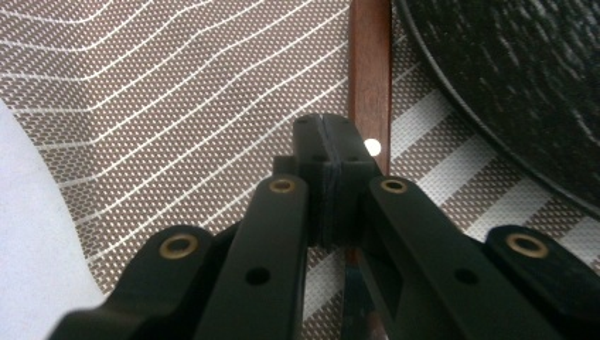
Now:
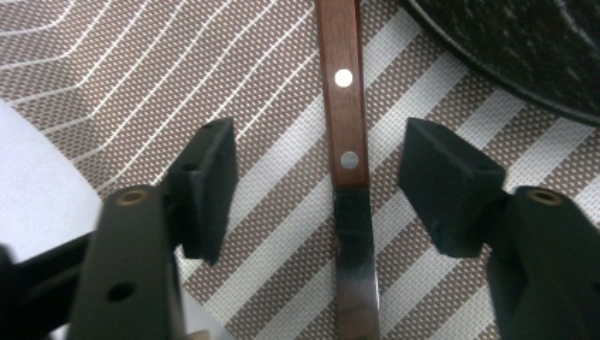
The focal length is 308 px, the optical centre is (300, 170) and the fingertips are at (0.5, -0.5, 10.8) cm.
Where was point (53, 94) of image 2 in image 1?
[61, 112]
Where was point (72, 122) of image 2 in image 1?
[72, 144]
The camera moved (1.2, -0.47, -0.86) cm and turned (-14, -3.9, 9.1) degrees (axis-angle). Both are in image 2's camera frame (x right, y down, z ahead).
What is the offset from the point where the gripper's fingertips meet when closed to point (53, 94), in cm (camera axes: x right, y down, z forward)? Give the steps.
Same point in image 1: (61, 112)
Lens distortion: small
With the camera's turn undone = (61, 112) rotated by (14, 3.9, -9.1) degrees = (68, 73)
Shift in y = 73 − 94 = -21 px
Pixels from centre = 73 − 170 = -97 px
Depth = (focal length × move down − pixels from centre × move ahead) / shift = (308 × (-0.47) − (-97) × (-0.86)) / (-21) = (-144.76 − 83.42) / (-21) = -228.18 / (-21) = 10.9 cm
Right of the camera = (x − centre x) × depth / focal length = (53 − 300) × 10.9 / 308 = -8.7 cm
Down from the camera = (y − centre y) × depth / focal length = (94 − 170) × 10.9 / 308 = -2.7 cm
From the fingertips = (right, down, depth) − fingertips = (-8.7, -2.7, 10.9) − (0.5, -0.5, 10.8) = (-9.2, -2.2, 0.1) cm
Would the fingertips close on that exact spot? no
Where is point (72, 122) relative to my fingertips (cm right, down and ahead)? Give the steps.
Same point in image 1: (72, 144)
Lens distortion: small
With the camera's turn undone = (72, 144) rotated by (14, 3.9, -9.1) degrees = (88, 104)
Shift in y = 104 − 122 = -18 px
Pixels from centre = 104 − 170 = -66 px
Depth = (focal length × move down − pixels from centre × move ahead) / shift = (308 × (-0.47) − (-66) × (-0.86)) / (-18) = (-144.76 − 56.76) / (-18) = -201.52 / (-18) = 11.2 cm
Right of the camera = (x − centre x) × depth / focal length = (72 − 300) × 11.2 / 308 = -8.3 cm
Down from the camera = (y − centre y) × depth / focal length = (122 − 170) × 11.2 / 308 = -1.7 cm
From the fingertips = (right, down, depth) − fingertips = (-8.3, -1.7, 11.2) − (0.5, -0.5, 10.8) = (-8.8, -1.2, 0.4) cm
Would the fingertips close on that exact spot? no
